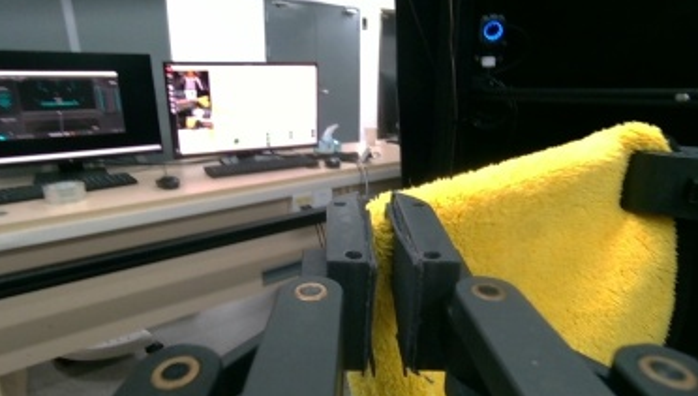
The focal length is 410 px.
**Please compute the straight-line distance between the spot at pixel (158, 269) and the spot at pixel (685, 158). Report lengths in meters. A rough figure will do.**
about 1.3 m

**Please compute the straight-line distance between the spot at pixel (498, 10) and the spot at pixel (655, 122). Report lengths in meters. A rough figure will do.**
about 0.6 m

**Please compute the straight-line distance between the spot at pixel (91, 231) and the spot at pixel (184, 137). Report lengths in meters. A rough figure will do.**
about 0.6 m

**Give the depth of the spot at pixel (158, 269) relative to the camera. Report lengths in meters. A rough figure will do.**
about 1.3 m

